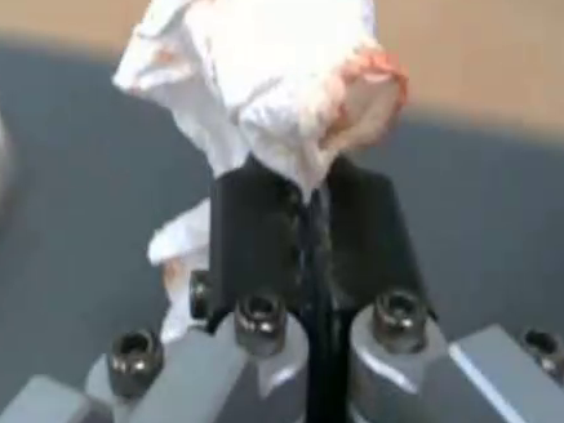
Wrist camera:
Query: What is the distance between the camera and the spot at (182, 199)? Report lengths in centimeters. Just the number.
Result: 26.4
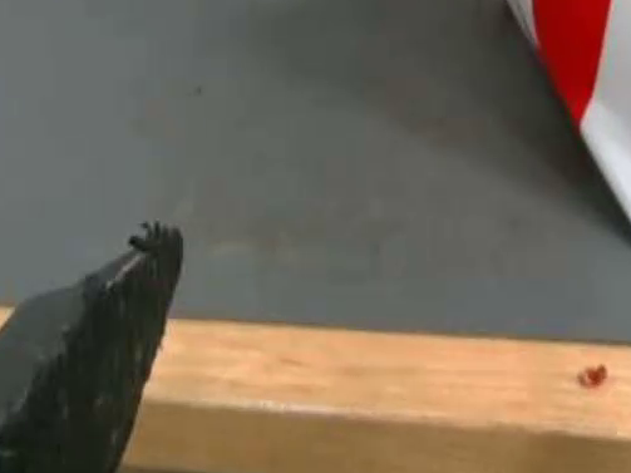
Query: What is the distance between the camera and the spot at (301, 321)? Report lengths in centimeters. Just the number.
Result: 21.0
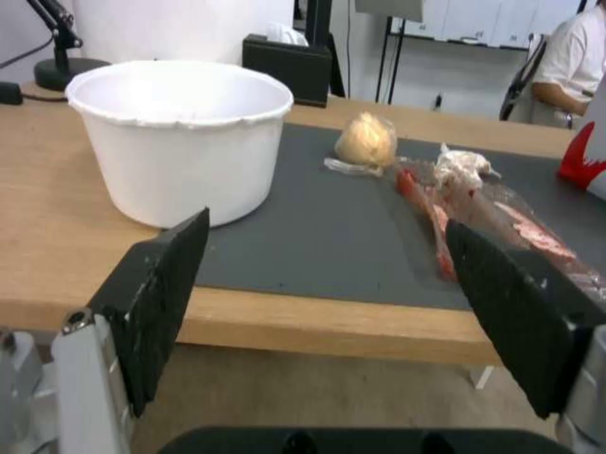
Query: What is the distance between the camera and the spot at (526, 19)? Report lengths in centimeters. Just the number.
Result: 273.3
